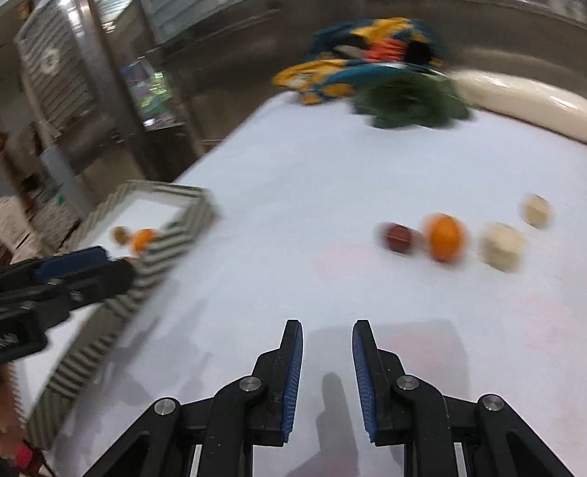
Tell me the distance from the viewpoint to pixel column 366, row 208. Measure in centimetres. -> 23.8 centimetres
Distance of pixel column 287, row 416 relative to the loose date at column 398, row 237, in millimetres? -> 148 millimetres
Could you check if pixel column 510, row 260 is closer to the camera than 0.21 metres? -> yes
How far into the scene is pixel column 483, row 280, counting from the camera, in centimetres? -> 15.6 centimetres
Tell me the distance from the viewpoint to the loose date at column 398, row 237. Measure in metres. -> 0.188 metres
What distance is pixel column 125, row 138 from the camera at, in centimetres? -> 157.9 centimetres
